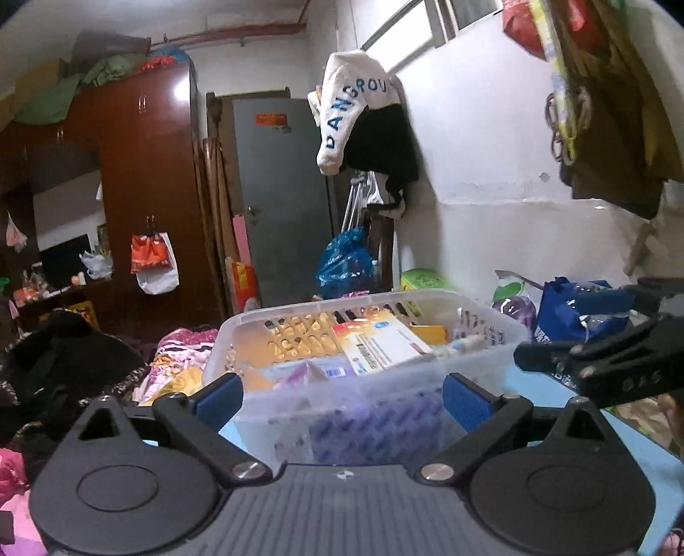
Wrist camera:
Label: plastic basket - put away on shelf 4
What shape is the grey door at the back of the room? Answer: It is a tall, upright rectangle.
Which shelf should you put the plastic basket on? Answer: Shelf 4
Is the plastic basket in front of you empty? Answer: No, it has items in it.
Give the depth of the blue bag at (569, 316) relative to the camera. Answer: 23.9 inches
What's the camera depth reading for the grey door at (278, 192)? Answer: 99.8 inches
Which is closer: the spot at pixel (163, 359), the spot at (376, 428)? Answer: the spot at (376, 428)
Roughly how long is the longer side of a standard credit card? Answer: About 8.6 cm
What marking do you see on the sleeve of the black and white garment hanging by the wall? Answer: Dark blue capital letters run along the sleeve.
